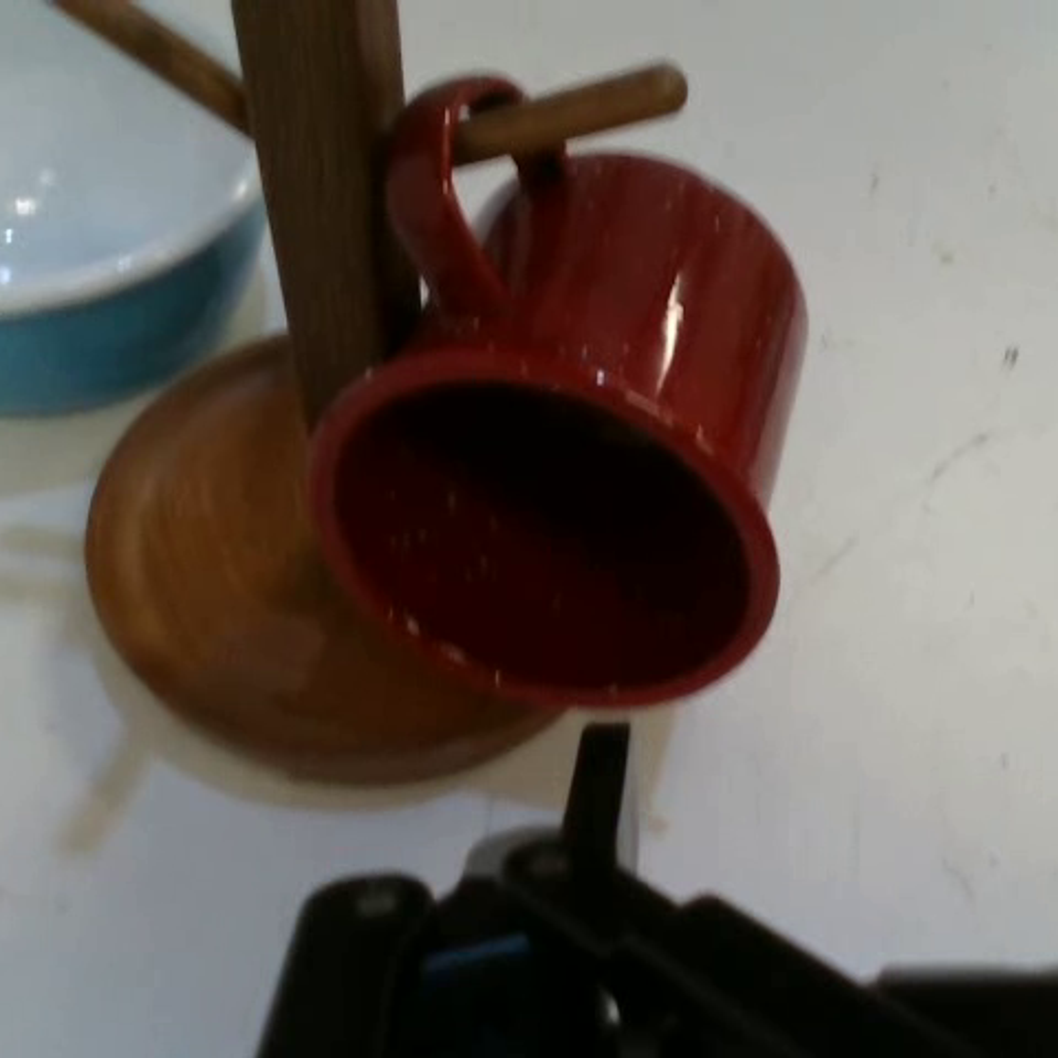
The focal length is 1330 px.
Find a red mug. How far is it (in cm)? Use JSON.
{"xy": [543, 486], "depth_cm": 33.7}
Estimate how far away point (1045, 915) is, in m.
0.33
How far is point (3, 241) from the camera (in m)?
0.42
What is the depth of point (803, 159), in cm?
50.8
